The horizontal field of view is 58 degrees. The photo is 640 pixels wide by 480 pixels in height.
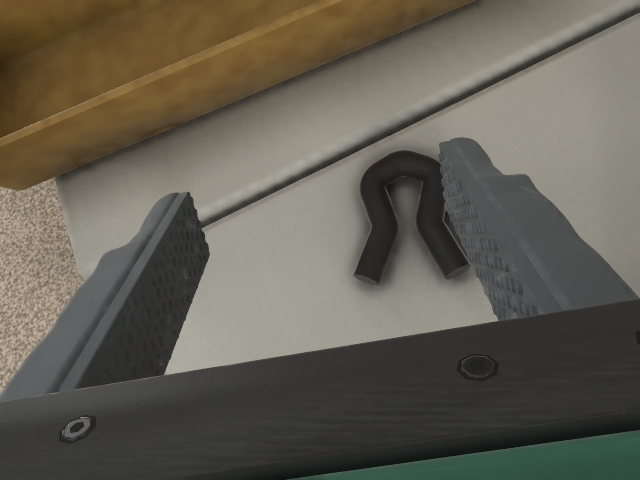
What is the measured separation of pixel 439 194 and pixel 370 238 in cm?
4.6

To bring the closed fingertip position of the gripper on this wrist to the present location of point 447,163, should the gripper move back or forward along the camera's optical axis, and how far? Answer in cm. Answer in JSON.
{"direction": "back", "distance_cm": 2.3}

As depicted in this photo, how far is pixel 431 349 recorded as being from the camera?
72mm

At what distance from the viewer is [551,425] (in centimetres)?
5.8

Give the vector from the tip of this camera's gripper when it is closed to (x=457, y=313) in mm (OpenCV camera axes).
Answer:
(75, 52, 124)

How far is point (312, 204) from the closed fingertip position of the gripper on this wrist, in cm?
16.4

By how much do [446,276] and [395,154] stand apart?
0.078 meters

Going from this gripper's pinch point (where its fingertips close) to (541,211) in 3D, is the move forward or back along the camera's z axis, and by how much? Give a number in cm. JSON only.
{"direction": "back", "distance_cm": 6.4}

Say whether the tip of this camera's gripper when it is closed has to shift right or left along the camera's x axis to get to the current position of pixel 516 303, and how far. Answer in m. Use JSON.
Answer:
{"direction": "right", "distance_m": 0.037}

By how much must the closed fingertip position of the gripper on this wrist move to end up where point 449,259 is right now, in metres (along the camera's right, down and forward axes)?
(0.069, 0.023, 0.119)

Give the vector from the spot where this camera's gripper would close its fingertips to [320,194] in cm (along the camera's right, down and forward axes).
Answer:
(0.1, -1.5, 16.5)

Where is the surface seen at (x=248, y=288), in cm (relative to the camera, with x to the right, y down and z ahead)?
(-4.3, 2.9, 34.0)

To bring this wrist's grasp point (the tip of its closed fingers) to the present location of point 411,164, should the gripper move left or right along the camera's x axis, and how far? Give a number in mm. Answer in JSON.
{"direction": "right", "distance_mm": 53}

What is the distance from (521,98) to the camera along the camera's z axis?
34.3cm

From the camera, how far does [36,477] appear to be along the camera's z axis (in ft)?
0.218

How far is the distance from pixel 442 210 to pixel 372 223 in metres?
0.040

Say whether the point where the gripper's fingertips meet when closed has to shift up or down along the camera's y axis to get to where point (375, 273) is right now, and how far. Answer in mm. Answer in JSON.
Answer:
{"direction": "down", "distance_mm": 31}

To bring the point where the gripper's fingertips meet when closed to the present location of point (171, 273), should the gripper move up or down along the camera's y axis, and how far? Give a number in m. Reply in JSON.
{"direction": "down", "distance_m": 0.022}

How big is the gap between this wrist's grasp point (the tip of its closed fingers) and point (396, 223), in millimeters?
144

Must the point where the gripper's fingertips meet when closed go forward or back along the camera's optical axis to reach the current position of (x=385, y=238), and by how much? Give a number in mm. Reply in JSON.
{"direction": "forward", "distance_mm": 131}
